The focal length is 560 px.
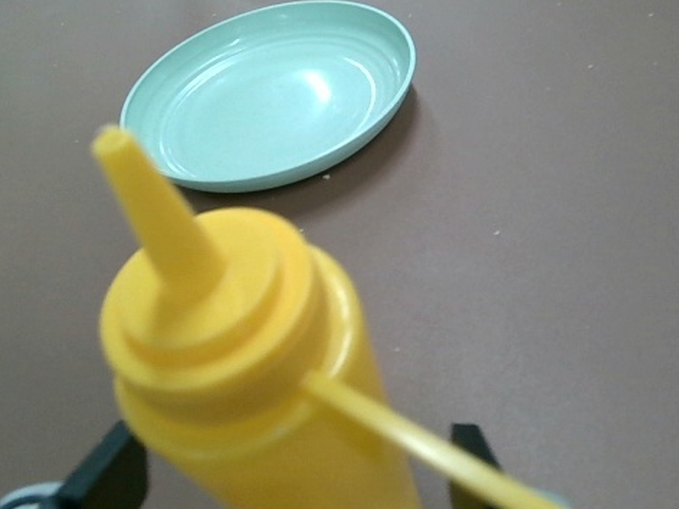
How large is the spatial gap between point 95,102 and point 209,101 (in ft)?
0.367

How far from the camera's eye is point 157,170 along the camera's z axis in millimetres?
76

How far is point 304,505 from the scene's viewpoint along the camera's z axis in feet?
0.369

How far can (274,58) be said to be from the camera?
0.410 metres

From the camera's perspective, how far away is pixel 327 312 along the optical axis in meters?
0.095

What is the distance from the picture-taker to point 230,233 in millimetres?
97

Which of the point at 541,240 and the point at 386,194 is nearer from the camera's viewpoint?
the point at 541,240

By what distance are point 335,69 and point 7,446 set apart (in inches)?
11.54

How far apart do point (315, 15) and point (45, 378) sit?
12.08 inches

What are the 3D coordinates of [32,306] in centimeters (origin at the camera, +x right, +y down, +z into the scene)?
(-17.1, 2.9, 30.8)

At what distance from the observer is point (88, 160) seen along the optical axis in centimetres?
38.9

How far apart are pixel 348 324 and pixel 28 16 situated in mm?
647

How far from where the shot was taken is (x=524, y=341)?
0.237 m

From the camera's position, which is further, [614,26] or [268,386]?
[614,26]

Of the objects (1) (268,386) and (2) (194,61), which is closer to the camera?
(1) (268,386)

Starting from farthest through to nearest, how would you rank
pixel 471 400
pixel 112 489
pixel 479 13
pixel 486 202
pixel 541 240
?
1. pixel 479 13
2. pixel 486 202
3. pixel 541 240
4. pixel 471 400
5. pixel 112 489

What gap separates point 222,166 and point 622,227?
226 millimetres

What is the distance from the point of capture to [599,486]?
0.646 ft

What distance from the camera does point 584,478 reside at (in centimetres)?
20.0

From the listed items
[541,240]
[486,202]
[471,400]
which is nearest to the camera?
[471,400]

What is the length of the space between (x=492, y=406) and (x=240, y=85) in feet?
0.934

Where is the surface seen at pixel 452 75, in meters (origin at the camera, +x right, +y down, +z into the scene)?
(0.075, -0.119, 0.366)

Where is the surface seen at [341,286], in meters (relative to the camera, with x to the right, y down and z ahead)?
(0.000, 0.006, 0.102)
